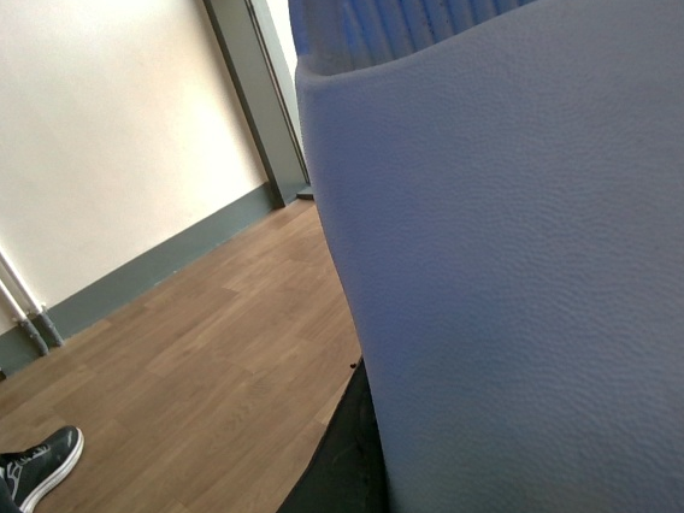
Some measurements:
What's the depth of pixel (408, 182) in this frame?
Somewhere near 6.5 cm.
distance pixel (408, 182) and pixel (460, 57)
It's about 1.8 cm.
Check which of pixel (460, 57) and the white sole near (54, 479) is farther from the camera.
The white sole near (54, 479) is the farther one.
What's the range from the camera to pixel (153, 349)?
I'd estimate 139.5 cm.
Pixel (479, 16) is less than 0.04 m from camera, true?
nope
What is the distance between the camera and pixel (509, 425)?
6.1 cm, roughly.
